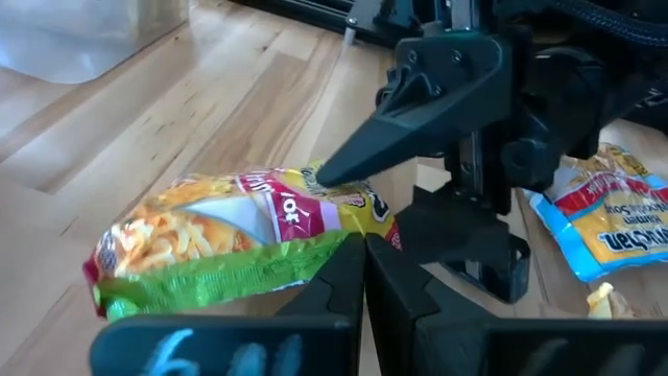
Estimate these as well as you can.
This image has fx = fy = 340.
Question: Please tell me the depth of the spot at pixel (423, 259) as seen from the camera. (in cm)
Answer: Approximately 16.5 cm.

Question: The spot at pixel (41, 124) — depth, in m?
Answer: It's roughly 0.237 m from the lens.

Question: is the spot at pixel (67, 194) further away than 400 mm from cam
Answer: no

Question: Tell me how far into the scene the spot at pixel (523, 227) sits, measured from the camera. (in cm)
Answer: Depth: 26.5 cm.

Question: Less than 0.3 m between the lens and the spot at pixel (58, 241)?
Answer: yes

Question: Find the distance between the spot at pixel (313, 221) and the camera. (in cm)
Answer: Maybe 12.0 cm.

